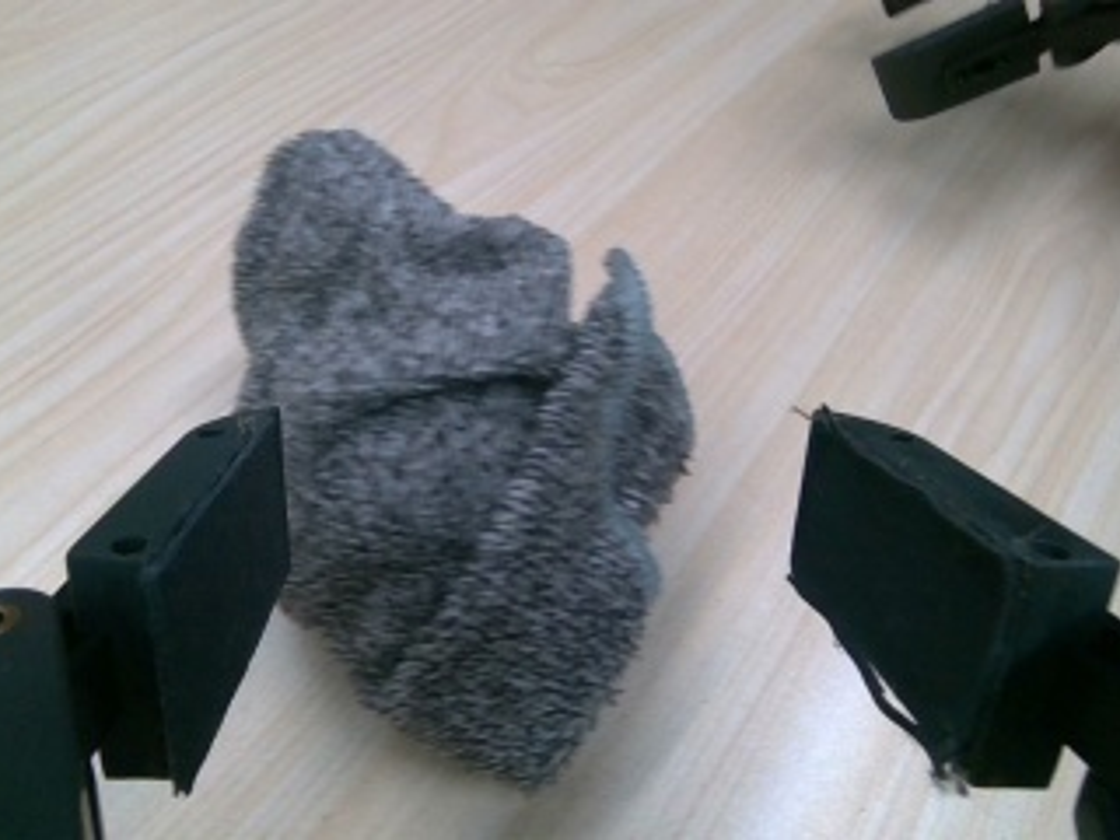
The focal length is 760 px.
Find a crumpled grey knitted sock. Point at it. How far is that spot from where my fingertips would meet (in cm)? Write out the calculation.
Where the fingertips would meet: at (545, 463), depth ≈ 11.2 cm
Crumpled grey knitted sock: at (470, 460), depth ≈ 12.6 cm
Ahead = object depth − fingertip depth = 12.6 − 11.2 = 1.4 cm
Right of the fingertips ≈ -1.1 cm
Down from the fingertips ≈ 0.0 cm
Straight-line distance = √(ahead² + right² + down²) = √(1.4² + (-1.1)² + 0.0²) = 1.8 cm
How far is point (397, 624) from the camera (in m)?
0.134
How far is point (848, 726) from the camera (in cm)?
15.7
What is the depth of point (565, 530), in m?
0.125
